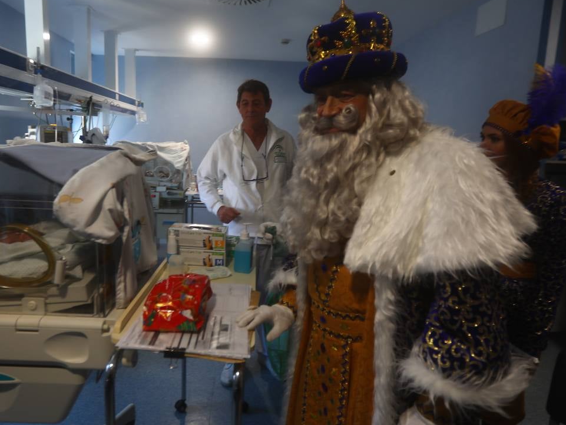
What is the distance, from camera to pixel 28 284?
1.03m

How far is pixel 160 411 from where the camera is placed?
1.92 m

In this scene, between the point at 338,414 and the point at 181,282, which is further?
the point at 181,282

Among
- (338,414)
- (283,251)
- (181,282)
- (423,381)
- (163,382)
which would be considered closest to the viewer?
(423,381)

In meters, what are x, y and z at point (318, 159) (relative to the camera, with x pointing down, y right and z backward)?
(-0.14, 0.09, -0.93)

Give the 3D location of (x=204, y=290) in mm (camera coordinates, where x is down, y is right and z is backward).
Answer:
(248, -256, -1124)

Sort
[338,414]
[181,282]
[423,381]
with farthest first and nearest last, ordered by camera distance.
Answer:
1. [181,282]
2. [338,414]
3. [423,381]

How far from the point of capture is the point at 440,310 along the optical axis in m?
0.77

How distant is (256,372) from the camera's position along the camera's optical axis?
2348 mm

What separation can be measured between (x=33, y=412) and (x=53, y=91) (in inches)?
94.4

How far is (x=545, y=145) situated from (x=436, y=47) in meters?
3.06

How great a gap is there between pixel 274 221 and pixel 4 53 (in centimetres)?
219

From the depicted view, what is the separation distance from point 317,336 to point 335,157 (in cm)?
49

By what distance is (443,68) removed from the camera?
12.8ft

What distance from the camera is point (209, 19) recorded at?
12.3ft

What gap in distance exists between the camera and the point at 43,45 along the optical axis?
2.73 m

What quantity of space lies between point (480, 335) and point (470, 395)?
4.7 inches

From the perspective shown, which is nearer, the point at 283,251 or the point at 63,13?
the point at 283,251

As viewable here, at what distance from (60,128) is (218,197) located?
1092mm

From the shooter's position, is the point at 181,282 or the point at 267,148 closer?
the point at 181,282

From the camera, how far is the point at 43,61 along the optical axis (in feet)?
8.99

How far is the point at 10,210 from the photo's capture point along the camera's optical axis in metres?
1.06

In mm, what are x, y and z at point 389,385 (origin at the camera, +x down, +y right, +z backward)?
(396, 240, -863)
